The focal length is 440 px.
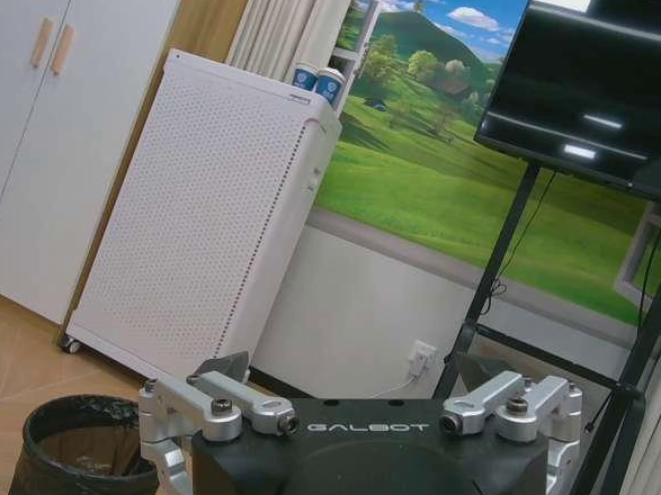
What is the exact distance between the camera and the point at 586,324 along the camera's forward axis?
5.048ft

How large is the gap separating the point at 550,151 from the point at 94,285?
4.973 ft

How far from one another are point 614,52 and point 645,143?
295 mm

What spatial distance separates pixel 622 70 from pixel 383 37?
85.1 centimetres

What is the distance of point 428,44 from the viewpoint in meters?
1.72

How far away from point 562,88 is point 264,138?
934mm

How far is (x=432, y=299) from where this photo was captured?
5.460ft

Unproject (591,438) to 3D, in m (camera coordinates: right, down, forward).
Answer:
(0.891, 0.651, 1.469)

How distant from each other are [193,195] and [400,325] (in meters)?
0.89

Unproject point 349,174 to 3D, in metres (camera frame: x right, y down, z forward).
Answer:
(0.077, -0.287, 1.765)

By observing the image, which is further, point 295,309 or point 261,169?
point 295,309

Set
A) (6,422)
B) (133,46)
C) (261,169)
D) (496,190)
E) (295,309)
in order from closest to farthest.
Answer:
(6,422)
(261,169)
(133,46)
(496,190)
(295,309)

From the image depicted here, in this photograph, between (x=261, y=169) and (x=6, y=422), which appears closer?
(x=6, y=422)

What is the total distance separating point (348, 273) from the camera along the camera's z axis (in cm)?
174.5

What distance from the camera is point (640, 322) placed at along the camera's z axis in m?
1.41

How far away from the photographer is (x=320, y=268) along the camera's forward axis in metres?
1.77

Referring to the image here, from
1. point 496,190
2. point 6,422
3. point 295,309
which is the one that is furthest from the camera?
point 295,309

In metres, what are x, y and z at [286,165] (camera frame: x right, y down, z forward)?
(-0.128, -0.239, 1.304)

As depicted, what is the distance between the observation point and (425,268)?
1.68 meters

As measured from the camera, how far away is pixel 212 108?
137.0 centimetres

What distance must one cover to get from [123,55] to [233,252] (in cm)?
75.5

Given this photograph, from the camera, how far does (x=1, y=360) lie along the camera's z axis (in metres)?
1.25

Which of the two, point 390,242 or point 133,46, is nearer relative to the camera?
point 133,46
